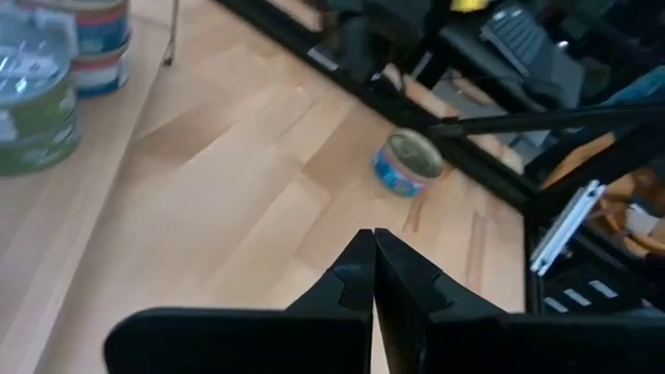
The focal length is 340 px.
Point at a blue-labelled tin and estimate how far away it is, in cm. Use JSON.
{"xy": [407, 160], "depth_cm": 42.0}
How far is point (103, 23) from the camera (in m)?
0.245
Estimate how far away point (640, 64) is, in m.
2.545
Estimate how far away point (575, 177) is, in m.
0.478
